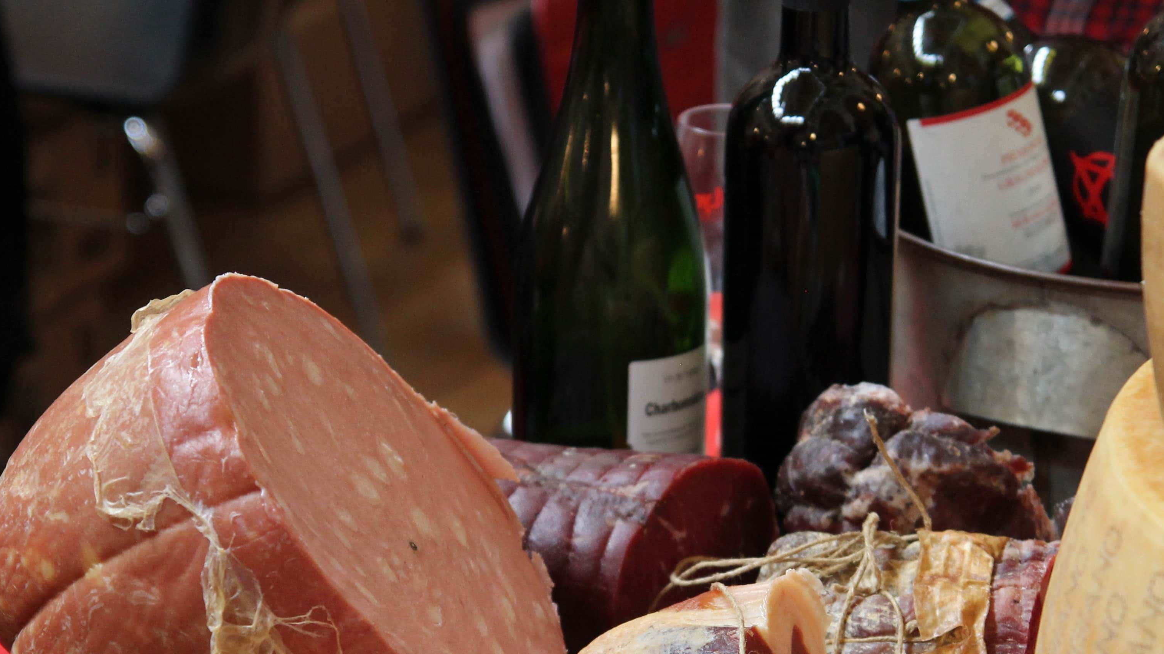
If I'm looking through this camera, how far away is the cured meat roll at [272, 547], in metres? Looking through the camera, the cured meat roll at [272, 547] is about 0.966 m away.
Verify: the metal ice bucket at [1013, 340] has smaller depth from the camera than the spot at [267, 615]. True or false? False
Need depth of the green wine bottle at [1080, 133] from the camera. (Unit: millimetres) The green wine bottle at [1080, 133] appears at a camera distance of 1236 mm.
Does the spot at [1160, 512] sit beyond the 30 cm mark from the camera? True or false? True
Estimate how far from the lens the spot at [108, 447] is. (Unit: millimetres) Measured from the camera, the spot at [108, 447] is 992 mm away.
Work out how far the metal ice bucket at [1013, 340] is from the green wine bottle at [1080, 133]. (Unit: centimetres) The Euclidean distance from the metal ice bucket at [1013, 340] to the green wine bottle at [1080, 133] measures 17.1 cm.
